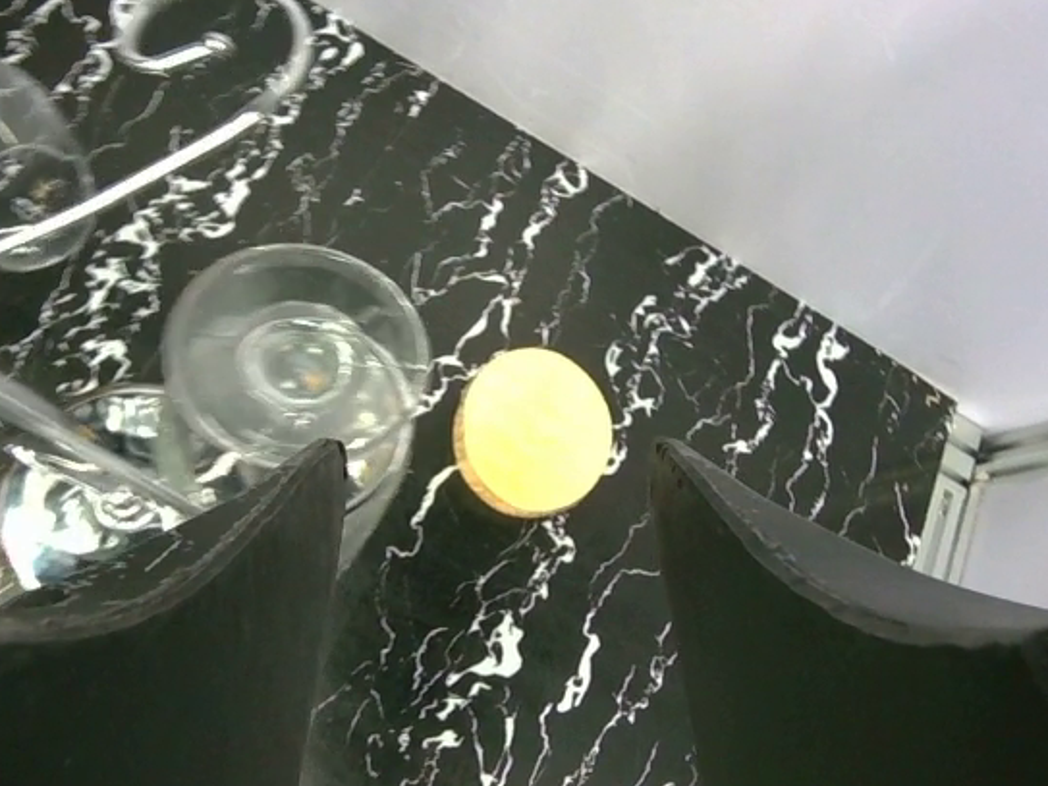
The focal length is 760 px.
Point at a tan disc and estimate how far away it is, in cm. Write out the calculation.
Pixel: (531, 427)
Edge pixels: (474, 376), (588, 489)
Size in the image = √((588 − 474)² + (489 − 376)²) = 161 px
Real size ≈ 10.4 cm
Depth = focal length × real size / size in the image = 760 × 10.4 / 161 = 49.1 cm
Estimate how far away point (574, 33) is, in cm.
50.6
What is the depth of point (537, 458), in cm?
48.8
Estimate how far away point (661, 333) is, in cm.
58.4
